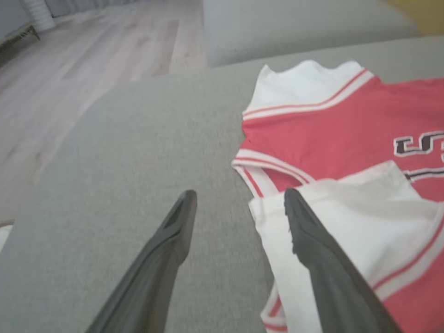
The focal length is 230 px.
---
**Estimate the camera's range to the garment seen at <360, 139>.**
21.3 centimeters

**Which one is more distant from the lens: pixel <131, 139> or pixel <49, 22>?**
pixel <49, 22>

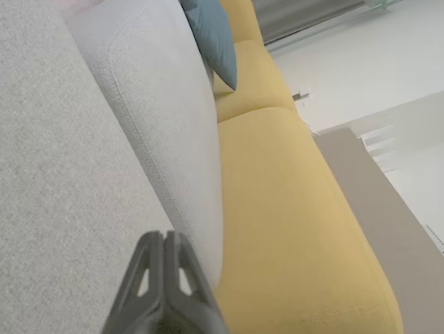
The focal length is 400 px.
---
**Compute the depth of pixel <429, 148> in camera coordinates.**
212.4 centimeters

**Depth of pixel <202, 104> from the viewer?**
116.7 centimeters

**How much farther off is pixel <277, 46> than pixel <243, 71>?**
143.9 centimeters

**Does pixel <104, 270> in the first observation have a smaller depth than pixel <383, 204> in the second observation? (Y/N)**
Y

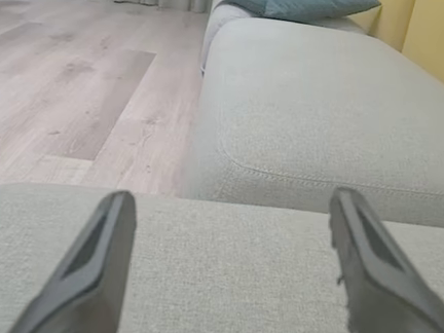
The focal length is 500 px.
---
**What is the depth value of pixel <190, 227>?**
43.2 centimeters

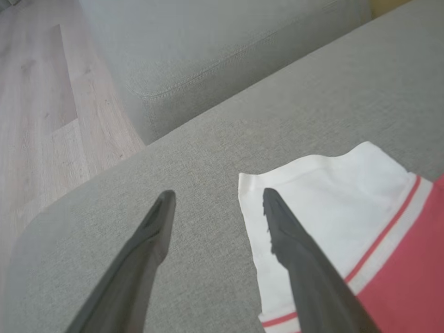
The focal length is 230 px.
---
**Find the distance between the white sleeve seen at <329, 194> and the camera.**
19.1 centimeters

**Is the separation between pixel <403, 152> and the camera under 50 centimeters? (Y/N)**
Y

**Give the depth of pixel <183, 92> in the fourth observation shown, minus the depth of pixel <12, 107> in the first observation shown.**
-93.9 centimeters

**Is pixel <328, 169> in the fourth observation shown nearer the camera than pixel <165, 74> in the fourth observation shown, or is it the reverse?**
pixel <328, 169> in the fourth observation shown

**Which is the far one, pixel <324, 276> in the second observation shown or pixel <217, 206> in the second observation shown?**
pixel <217, 206> in the second observation shown

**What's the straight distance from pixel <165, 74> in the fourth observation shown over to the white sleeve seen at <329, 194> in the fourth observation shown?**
34.9 centimeters

